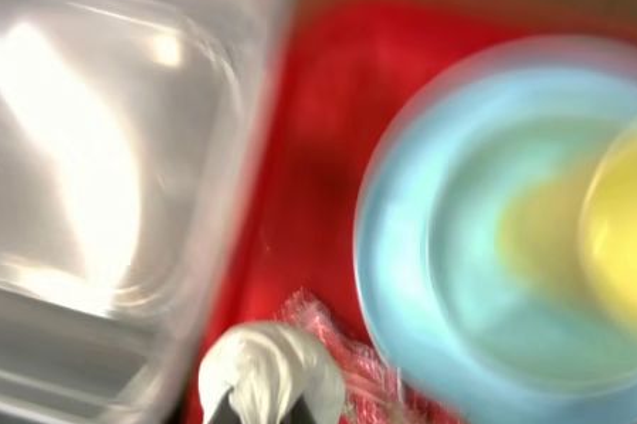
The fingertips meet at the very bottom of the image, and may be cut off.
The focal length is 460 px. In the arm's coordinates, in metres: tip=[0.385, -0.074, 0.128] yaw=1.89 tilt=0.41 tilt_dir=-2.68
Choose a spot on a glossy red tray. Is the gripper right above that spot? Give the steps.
Glossy red tray: pixel (378, 44)
Spot straight below the gripper: (282, 301)
Gap right in the picture ≈ 0.047 m
Gap up in the picture ≈ 0.132 m
Picture right, in the arm's axes = (cos(yaw), sin(yaw)) = (cos(1.89), sin(1.89)) = (-0.314, 0.949)
Picture up, in the arm's axes = (-sin(yaw), cos(yaw)) = (-0.949, -0.314)
Move = gap right × picture right + gap up × picture up = 0.047 × (-0.314, 0.949) + 0.132 × (-0.949, -0.314) = (-0.140, 0.003) m
Target = tip + move = (0.385, -0.074) + (-0.140, 0.003) = (0.245, -0.071) m
Distance to move = √((-0.140)² + 0.003²) = 0.140 m
Lined up (within 0.02 m)? 0.140 ≥ 0.02, so no
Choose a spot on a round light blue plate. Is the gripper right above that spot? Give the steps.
Round light blue plate: pixel (434, 284)
Spot straight below the gripper: (282, 301)
Gap right in the picture ≈ 0.076 m
Gap up in the picture ≈ 0.012 m
Picture right, in the arm's axes = (cos(yaw), sin(yaw)) = (cos(1.89), sin(1.89)) = (-0.314, 0.949)
Picture up, in the arm's axes = (-sin(yaw), cos(yaw)) = (-0.949, -0.314)
Move = gap right × picture right + gap up × picture up = 0.076 × (-0.314, 0.949) + 0.012 × (-0.949, -0.314) = (-0.035, 0.068) m
Target = tip + move = (0.385, -0.074) + (-0.035, 0.068) = (0.350, -0.006) m
Distance to move = √((-0.035)² + 0.068²) = 0.076 m
Lined up (within 0.02 m)? 0.076 ≥ 0.02, so no
